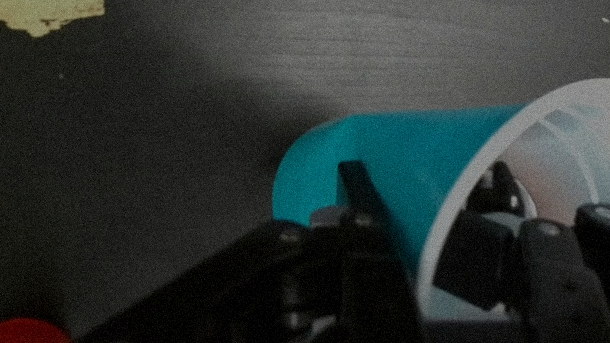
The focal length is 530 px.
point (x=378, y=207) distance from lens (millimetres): 139
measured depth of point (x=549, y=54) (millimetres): 287
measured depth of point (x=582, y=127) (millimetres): 170
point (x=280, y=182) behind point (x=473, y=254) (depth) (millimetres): 143
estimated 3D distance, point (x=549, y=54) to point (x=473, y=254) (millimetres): 217
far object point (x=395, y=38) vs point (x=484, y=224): point (x=395, y=38)
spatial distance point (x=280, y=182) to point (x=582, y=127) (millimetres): 129
